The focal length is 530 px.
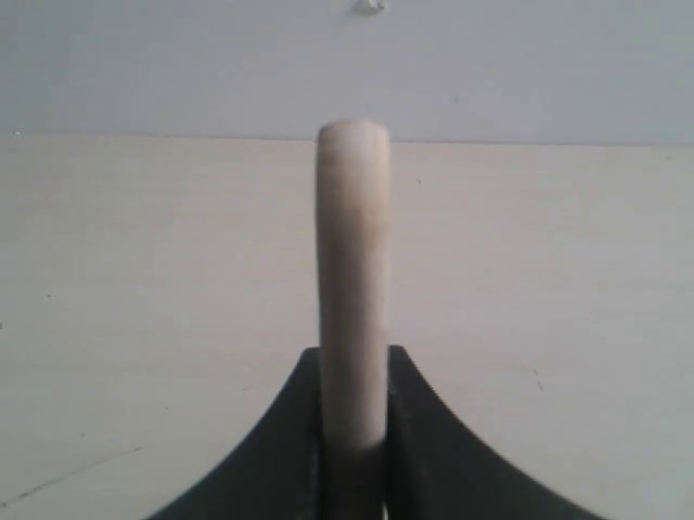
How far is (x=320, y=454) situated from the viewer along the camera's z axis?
0.089 metres

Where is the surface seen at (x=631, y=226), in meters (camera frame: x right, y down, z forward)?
(0.223, -0.009, 0.420)

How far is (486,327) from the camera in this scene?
0.330m

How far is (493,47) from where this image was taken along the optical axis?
46.9 centimetres

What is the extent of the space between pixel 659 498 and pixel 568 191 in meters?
0.269

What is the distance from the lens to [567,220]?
424mm

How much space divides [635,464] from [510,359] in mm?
78

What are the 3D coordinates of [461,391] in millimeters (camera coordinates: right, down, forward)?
(63, 83, 293)

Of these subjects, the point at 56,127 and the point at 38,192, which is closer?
the point at 38,192

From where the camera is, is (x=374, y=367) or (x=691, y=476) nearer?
(x=374, y=367)

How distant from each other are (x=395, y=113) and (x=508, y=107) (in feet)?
0.345

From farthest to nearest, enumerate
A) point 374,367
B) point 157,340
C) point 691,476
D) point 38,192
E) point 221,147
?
point 221,147 > point 38,192 > point 157,340 > point 691,476 > point 374,367

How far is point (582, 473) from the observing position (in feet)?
0.845

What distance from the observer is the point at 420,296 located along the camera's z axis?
1.152ft

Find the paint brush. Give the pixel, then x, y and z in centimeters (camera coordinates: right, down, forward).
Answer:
(352, 238), at (0.1, 0.0, 7.7)

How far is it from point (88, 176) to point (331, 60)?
0.759 feet

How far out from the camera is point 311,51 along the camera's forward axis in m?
0.472

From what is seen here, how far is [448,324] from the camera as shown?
332 mm
